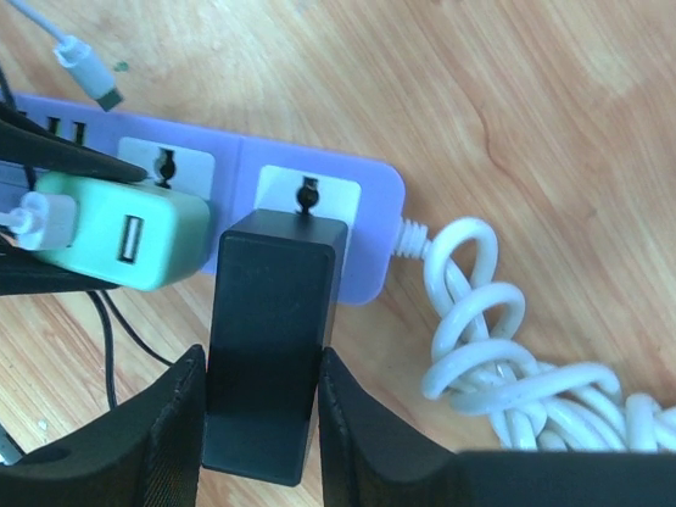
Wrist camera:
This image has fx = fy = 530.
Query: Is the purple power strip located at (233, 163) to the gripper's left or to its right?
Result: left
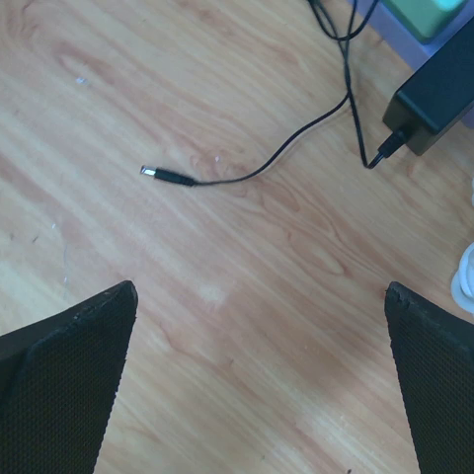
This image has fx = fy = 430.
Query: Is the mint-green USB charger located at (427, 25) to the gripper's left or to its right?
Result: right
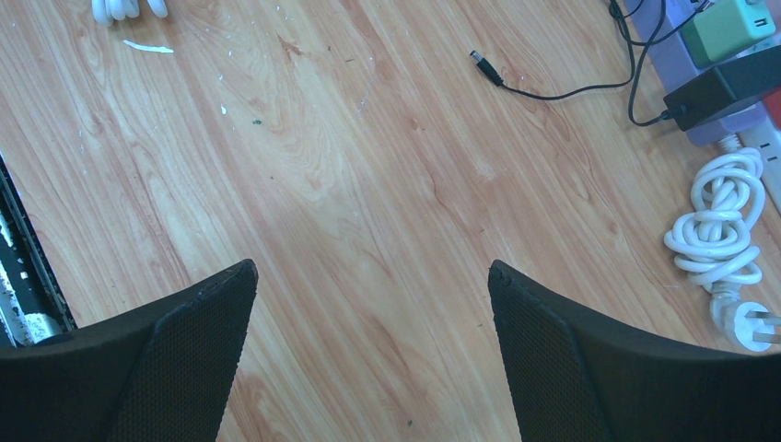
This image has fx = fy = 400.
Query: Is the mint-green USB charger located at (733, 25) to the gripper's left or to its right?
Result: right
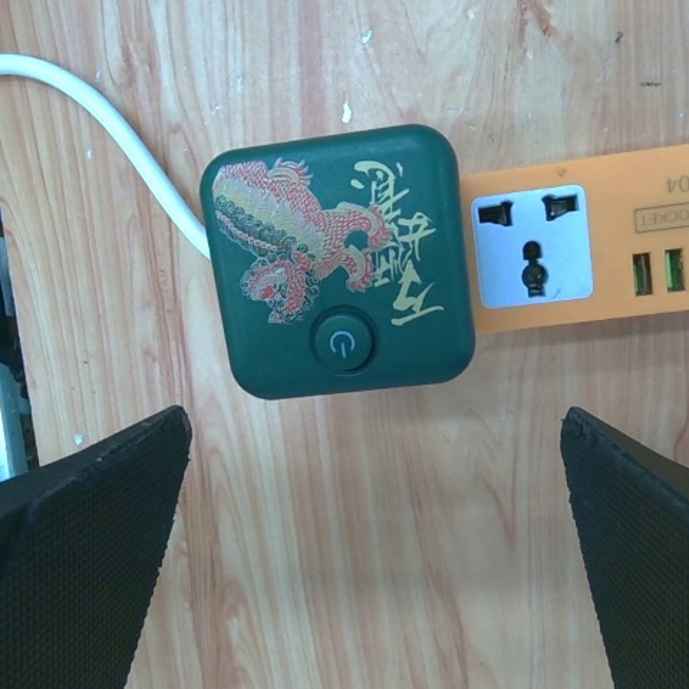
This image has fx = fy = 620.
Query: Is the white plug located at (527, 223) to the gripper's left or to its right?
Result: right
